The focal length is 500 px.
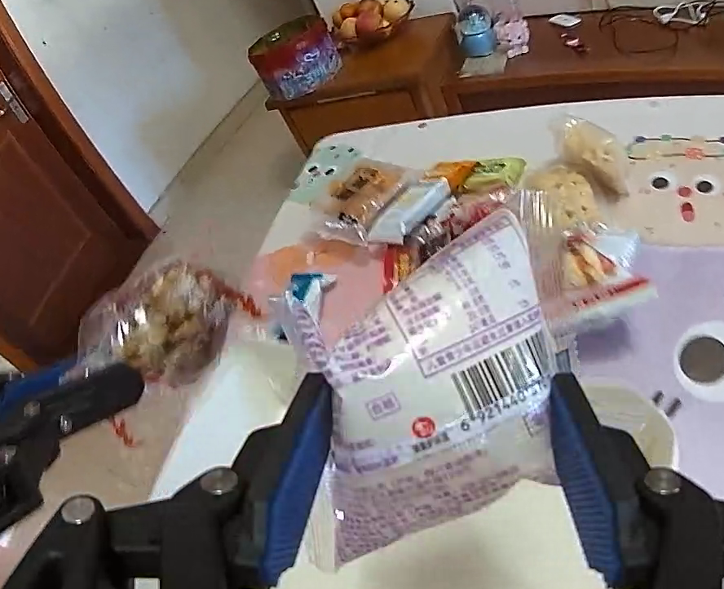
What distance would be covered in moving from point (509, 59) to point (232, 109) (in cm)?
180.9

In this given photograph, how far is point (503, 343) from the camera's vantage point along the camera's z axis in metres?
0.106

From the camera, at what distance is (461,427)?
0.349ft

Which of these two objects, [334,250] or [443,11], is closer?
[334,250]

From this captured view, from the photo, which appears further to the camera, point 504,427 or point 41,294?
point 41,294

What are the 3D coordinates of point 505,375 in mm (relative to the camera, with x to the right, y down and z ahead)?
(31, 18, 105)

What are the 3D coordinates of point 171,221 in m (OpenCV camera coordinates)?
(-0.907, -0.325, 2.223)

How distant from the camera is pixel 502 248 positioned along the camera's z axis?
0.370 ft

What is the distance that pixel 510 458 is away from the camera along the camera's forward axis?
0.107 metres

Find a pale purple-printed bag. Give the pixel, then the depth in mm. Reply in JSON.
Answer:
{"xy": [446, 346], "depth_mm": 110}

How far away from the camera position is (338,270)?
51.2 cm

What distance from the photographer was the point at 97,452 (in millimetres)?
1510

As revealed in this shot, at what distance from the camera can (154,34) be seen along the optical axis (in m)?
2.060

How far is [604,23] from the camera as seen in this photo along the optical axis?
1.174m

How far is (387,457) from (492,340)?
38mm

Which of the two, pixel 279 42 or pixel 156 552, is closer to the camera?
pixel 156 552

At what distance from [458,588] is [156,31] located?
8.358 ft

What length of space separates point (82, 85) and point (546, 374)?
2308 millimetres
